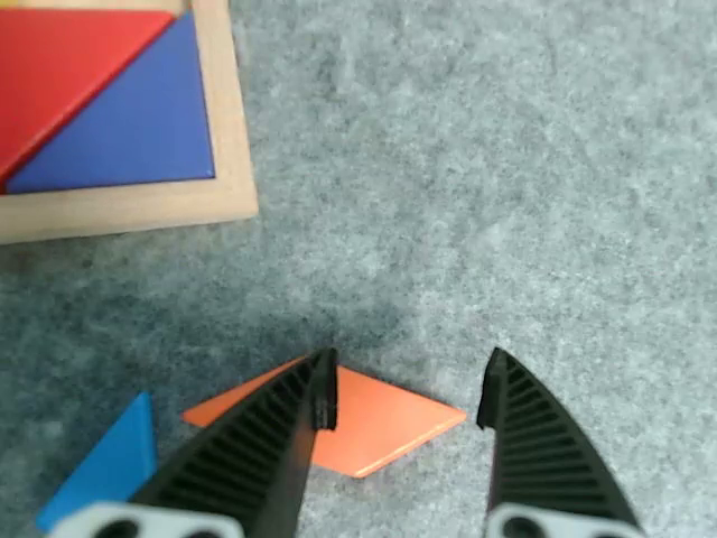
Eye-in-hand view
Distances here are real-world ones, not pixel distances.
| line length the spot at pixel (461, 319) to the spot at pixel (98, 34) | 0.13 m. |
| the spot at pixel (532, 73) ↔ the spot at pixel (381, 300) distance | 0.10 m. |
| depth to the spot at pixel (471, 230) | 0.16 m. |
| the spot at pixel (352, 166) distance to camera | 0.16 m. |
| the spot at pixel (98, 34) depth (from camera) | 0.13 m. |
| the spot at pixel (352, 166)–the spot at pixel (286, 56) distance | 0.04 m. |
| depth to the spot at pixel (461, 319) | 0.16 m. |
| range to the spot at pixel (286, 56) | 0.16 m. |
